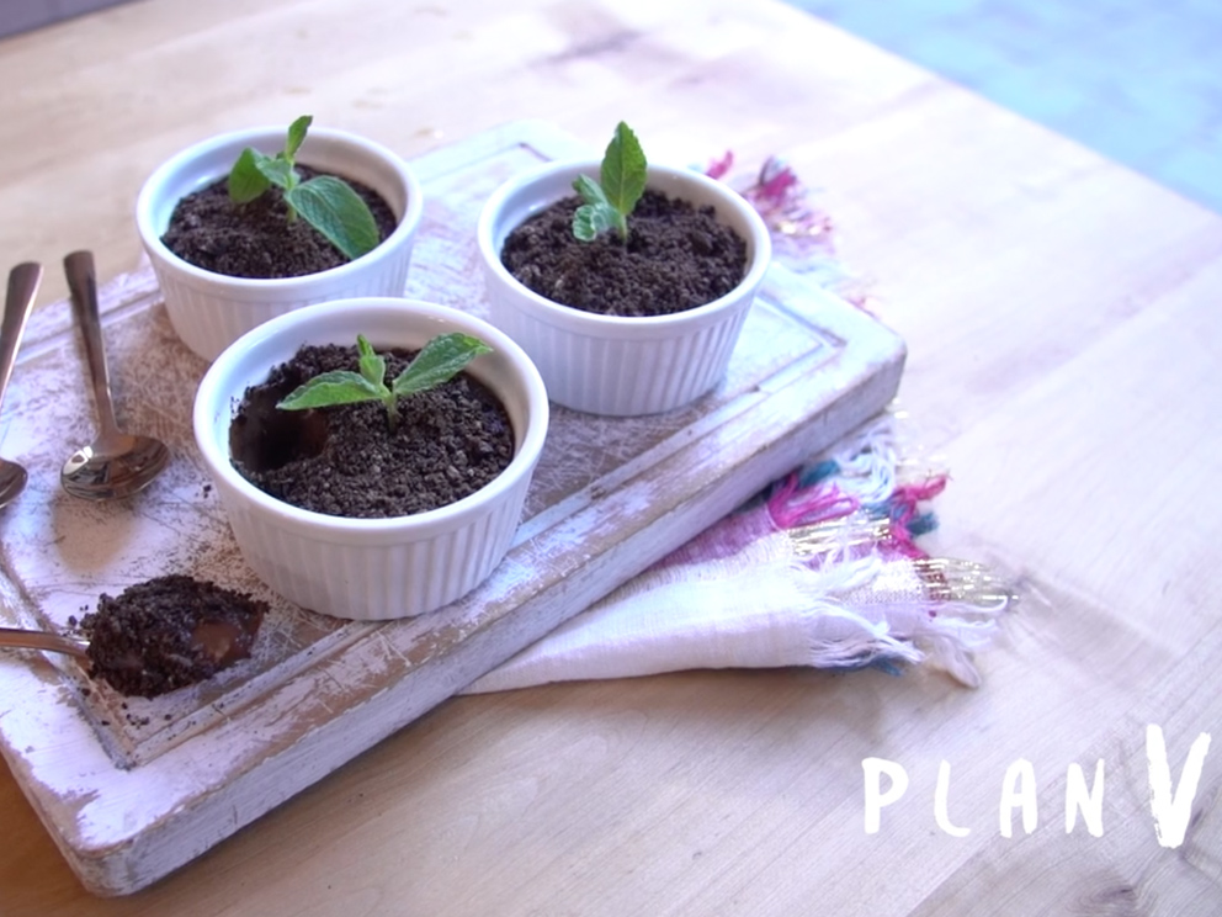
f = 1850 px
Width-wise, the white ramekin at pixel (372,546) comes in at 3.5 inches.
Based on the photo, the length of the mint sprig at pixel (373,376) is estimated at 2.3 inches.
